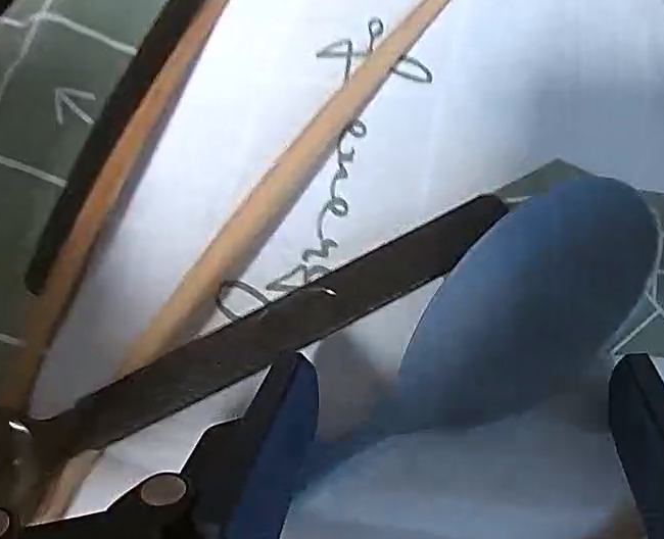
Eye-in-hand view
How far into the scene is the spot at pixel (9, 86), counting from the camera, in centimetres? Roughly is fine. Approximately 17cm.
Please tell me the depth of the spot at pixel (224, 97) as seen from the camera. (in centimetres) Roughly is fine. Roughly 17cm from the viewpoint.
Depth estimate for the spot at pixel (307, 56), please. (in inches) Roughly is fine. It's about 7in away.
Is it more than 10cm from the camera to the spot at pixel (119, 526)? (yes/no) no
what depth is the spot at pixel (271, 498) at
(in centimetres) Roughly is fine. Looks like 10cm.
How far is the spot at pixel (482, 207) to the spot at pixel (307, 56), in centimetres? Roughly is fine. Close to 7cm.
